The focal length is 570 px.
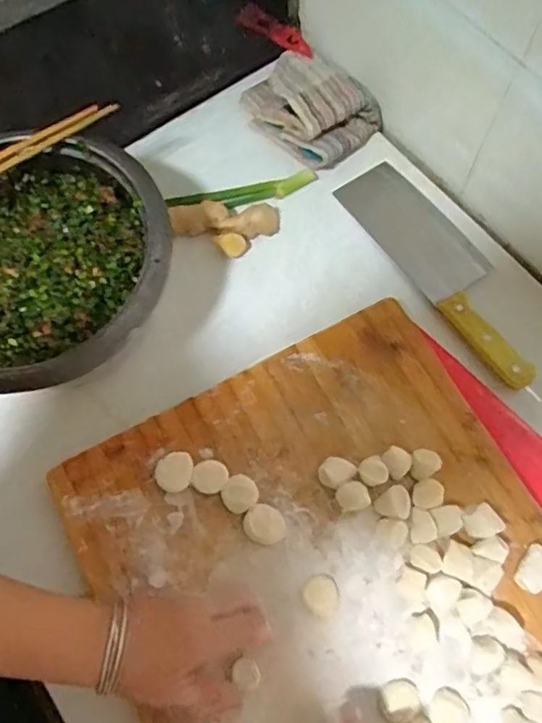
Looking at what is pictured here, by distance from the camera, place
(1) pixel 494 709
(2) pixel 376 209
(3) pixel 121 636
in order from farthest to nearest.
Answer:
(2) pixel 376 209, (1) pixel 494 709, (3) pixel 121 636

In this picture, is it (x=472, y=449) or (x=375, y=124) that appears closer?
(x=472, y=449)

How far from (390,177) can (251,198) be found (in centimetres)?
16.3

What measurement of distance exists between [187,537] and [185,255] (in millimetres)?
299

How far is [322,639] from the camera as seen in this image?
0.464m

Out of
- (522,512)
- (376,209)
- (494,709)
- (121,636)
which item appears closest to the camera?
(121,636)

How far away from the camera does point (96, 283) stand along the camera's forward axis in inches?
20.54

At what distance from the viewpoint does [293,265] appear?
0.612 meters

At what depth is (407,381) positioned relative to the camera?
0.534 m

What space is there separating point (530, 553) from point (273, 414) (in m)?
0.244

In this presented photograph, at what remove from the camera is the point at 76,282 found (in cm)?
52.6

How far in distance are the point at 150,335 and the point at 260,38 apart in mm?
375

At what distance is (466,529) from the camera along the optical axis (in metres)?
0.473

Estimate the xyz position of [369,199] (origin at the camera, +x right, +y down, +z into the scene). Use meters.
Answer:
(0.112, -0.184, 0.644)

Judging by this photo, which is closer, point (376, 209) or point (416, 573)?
point (416, 573)

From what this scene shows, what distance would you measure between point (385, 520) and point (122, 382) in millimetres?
290

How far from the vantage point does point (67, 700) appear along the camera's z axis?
1.540ft

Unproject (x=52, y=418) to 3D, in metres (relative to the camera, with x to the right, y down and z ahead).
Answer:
(-0.220, 0.057, 0.573)

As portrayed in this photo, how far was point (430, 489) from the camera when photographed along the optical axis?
48.3 centimetres

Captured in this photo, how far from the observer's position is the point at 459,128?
59.0 cm

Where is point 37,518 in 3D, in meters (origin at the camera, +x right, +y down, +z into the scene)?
(-0.220, 0.148, 0.534)

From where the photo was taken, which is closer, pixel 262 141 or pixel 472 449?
pixel 472 449

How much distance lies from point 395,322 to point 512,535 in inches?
8.57
